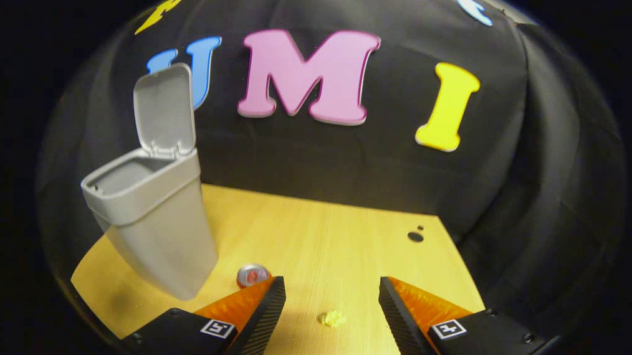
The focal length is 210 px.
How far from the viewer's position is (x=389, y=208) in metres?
0.661

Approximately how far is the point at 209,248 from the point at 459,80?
807mm

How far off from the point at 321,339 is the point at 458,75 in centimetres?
78.6

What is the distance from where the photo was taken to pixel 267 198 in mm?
699

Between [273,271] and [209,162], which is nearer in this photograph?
[273,271]

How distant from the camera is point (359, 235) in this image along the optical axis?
0.538 meters

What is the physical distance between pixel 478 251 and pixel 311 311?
0.716 meters

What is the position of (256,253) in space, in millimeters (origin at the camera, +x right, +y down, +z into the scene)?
(-151, 211, 442)

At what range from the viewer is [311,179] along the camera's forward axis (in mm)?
632

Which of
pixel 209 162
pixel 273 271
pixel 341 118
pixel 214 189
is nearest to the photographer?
pixel 273 271

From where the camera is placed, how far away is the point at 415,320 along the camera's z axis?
66mm

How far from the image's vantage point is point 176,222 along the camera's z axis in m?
0.266

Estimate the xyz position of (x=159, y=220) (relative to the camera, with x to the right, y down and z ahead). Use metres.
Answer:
(-0.241, 0.064, 0.226)

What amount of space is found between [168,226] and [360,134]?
50.6 centimetres

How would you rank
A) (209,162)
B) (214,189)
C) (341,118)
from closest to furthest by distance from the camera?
(341,118) < (209,162) < (214,189)

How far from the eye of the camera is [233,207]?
62.6cm

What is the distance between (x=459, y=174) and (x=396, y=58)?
462 mm

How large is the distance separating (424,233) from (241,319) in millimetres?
629

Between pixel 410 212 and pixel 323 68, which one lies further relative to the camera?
pixel 410 212

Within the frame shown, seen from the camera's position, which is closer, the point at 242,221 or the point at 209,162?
the point at 242,221

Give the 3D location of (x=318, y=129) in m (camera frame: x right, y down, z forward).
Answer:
(0.007, -0.151, 0.530)

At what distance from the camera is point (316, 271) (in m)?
0.401

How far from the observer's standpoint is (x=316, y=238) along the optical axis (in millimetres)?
517
